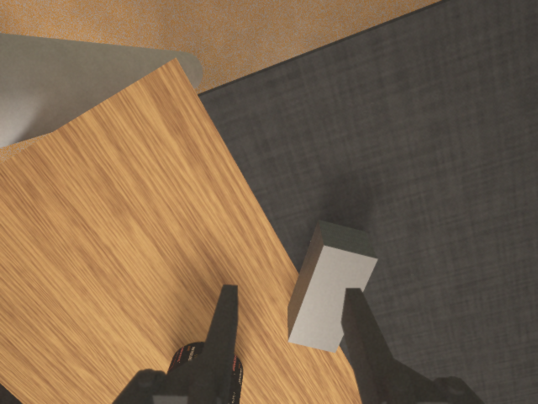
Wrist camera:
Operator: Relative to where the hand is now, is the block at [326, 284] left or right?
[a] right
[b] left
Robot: a
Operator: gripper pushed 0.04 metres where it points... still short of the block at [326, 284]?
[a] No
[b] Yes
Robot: b
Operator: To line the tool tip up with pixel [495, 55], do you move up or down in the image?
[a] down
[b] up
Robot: b
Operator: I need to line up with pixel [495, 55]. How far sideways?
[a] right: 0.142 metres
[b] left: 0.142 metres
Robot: a
